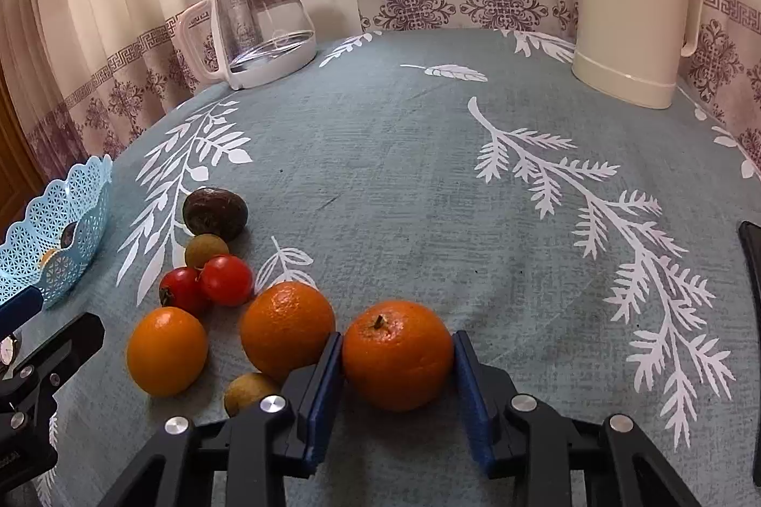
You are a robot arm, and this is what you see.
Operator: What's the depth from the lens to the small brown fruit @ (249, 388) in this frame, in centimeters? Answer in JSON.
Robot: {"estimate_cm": 10.7}
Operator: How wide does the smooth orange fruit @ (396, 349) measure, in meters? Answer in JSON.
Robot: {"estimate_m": 0.037}
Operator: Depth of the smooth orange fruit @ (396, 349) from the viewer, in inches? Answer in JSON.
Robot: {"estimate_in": 4.0}
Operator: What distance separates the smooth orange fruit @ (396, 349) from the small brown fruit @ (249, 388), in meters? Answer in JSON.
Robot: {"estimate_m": 0.058}
